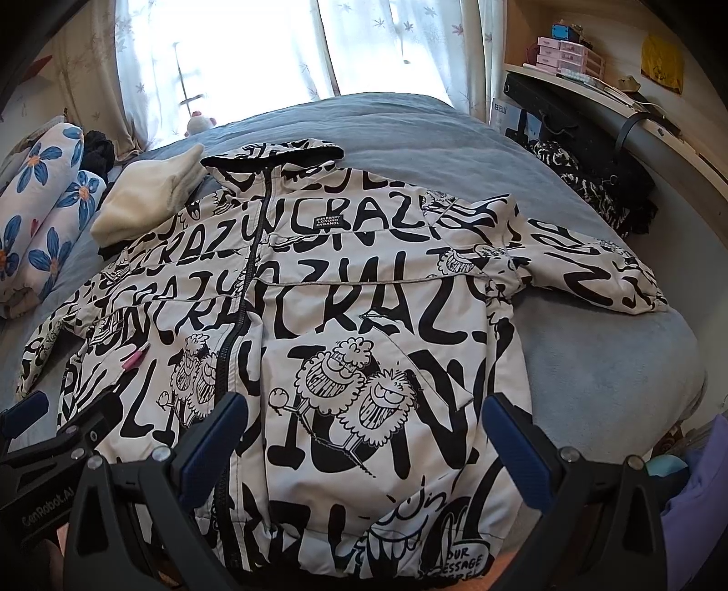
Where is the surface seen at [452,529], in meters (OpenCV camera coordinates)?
(0.055, 0.134, 0.126)

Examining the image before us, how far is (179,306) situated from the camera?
0.29 metres

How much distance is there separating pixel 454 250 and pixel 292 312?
19.1 centimetres

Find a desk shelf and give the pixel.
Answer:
(592, 90)

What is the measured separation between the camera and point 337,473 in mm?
148

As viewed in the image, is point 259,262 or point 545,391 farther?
point 259,262

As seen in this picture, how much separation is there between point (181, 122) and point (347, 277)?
4.660ft

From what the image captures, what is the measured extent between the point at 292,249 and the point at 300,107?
0.94 meters

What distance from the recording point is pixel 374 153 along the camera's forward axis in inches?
20.85

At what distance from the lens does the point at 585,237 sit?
13.40 inches

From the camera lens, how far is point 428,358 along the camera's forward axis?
0.21 meters

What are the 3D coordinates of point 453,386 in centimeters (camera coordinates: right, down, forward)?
(6.7, 5.5, 19.6)

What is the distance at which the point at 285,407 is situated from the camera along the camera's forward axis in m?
0.18

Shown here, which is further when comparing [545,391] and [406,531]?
[545,391]

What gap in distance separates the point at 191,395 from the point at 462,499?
0.721ft

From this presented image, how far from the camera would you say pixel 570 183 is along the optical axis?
65.7 centimetres

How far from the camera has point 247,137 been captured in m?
0.69

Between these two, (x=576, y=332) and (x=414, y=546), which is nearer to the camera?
(x=414, y=546)
